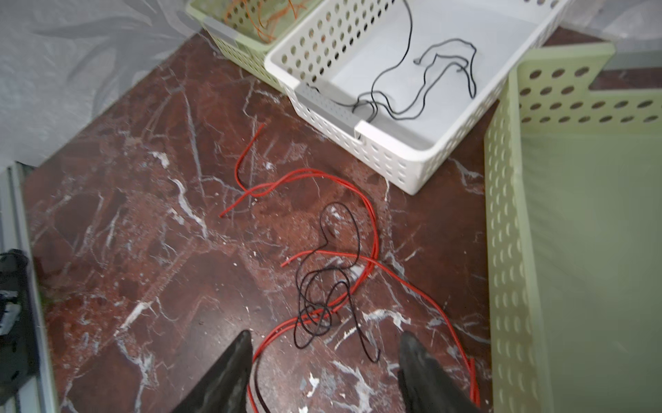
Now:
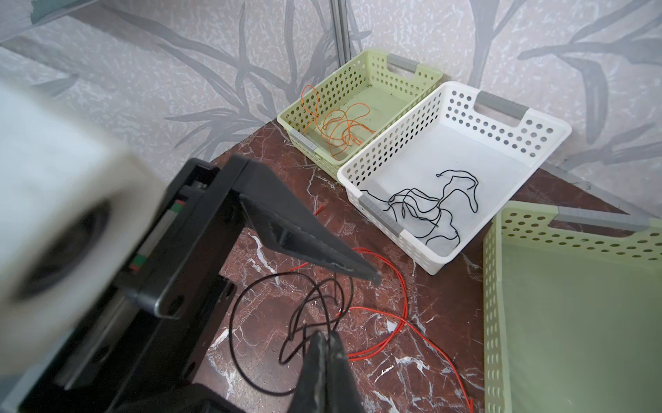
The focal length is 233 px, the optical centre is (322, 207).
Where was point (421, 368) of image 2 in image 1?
[399, 322]
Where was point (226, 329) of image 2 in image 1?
[139, 304]
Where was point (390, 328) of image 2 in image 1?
[355, 274]
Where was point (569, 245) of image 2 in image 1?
[617, 120]
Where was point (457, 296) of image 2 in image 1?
[448, 219]
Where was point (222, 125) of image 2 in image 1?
[132, 44]
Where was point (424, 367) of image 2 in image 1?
[403, 320]
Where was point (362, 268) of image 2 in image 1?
moved
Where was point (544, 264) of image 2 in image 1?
[576, 156]
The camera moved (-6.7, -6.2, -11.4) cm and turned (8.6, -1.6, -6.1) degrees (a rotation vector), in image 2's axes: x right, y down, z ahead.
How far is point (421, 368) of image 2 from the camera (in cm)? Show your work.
Same point in image 1: (399, 322)
Lens distortion: small, but non-square pixels can throw off triangulation
Depth ≈ 30.5 cm
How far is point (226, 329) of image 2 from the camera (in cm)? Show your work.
Same point in image 1: (139, 304)
Lens distortion: small, but non-square pixels can throw off triangulation
Depth ≈ 38.4 cm
